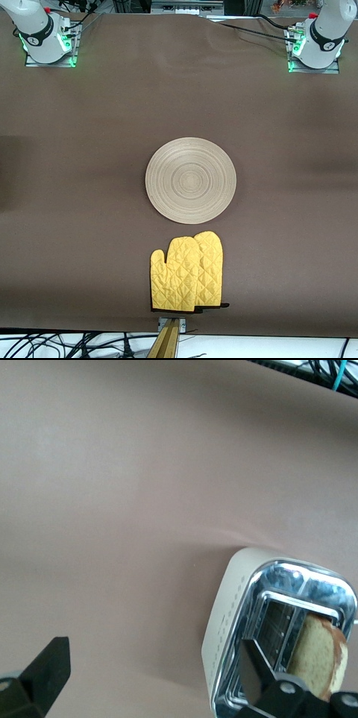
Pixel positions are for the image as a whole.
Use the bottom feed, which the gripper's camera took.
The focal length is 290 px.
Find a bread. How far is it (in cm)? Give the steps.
Position in the image: (318, 655)
Edge pixels: (295, 648), (346, 666)
Apparent span = √((346 − 295)² + (666 − 648)²) = 54 px
Physical span ≈ 6.5 cm
Depth = focal length × physical span / apparent span = 290 × 6.5 / 54 = 34.9 cm
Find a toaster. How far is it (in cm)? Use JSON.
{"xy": [235, 621], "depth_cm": 37.9}
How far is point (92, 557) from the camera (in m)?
0.549
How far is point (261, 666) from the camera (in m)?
0.119
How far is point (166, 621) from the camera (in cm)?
55.8
